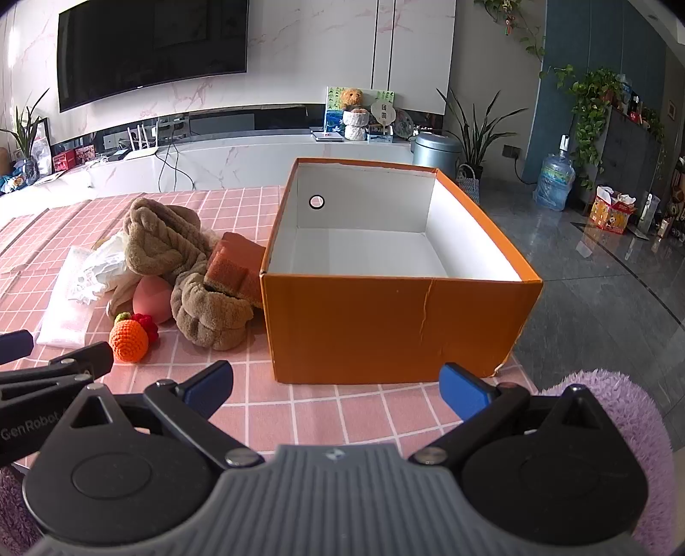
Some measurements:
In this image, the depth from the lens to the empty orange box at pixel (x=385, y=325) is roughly twenty-two centimetres.
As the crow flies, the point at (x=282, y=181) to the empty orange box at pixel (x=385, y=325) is one hundred forty-nine centimetres.
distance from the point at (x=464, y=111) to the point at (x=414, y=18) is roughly sixty-seven centimetres
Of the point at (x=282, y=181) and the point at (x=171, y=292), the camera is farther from the point at (x=282, y=181).
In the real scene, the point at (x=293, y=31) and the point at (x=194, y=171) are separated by ninety-two centimetres, point to point.
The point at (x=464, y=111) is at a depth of one hundred sixty-six centimetres.
